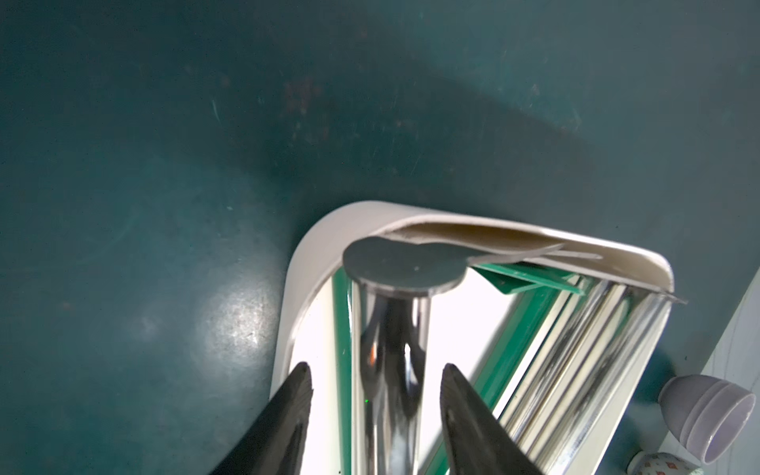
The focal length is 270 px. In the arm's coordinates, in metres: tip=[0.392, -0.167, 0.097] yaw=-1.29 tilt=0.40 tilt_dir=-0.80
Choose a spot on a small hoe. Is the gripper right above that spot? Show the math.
Small hoe: pixel (391, 321)
Going straight down, the gripper lands at: (376, 381)
Offset right in the picture ≈ 0.002 m
Offset up in the picture ≈ 0.028 m
Picture right, in the arm's axes = (cos(yaw), sin(yaw)) = (cos(-1.29), sin(-1.29)) = (0.277, -0.961)
Picture up, in the arm's axes = (-sin(yaw), cos(yaw)) = (0.961, 0.277)
Move = offset right × picture right + offset up × picture up = 0.002 × (0.277, -0.961) + 0.028 × (0.961, 0.277) = (0.027, 0.006) m
Target = tip + move = (0.392, -0.167) + (0.027, 0.006) = (0.419, -0.161) m
Distance to move = √(0.027² + 0.006²) = 0.028 m
Lined up (within 0.02 m)? 0.028 ≥ 0.02, so no
